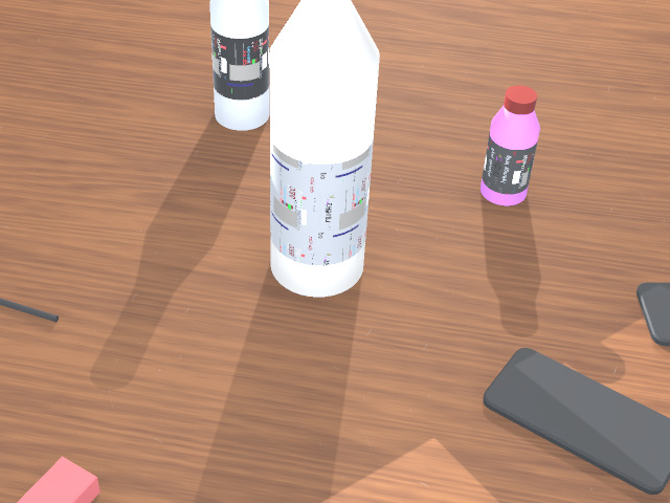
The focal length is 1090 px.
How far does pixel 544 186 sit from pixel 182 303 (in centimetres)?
39.8

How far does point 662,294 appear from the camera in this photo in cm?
100.7

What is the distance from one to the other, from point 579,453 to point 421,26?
25.52 inches

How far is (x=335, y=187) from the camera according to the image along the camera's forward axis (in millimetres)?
912

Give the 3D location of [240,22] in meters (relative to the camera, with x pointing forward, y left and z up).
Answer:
(1.087, 0.094, 0.228)

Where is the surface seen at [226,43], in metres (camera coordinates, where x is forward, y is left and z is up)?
(1.106, 0.110, 0.211)

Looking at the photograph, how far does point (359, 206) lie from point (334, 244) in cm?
4.1

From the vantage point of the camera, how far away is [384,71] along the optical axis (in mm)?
1270

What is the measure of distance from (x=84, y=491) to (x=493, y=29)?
2.612ft

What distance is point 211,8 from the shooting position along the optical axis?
3.592 ft

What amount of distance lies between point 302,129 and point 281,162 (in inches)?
1.93

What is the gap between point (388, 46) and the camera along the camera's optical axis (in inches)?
51.55

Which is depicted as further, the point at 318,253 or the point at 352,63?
the point at 318,253

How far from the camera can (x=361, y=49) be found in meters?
0.846

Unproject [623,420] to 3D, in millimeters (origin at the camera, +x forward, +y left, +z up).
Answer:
(898, -236, -139)

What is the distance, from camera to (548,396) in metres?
0.914

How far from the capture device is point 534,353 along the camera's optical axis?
948 millimetres

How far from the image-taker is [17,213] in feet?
3.502

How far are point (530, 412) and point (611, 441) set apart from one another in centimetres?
6.8
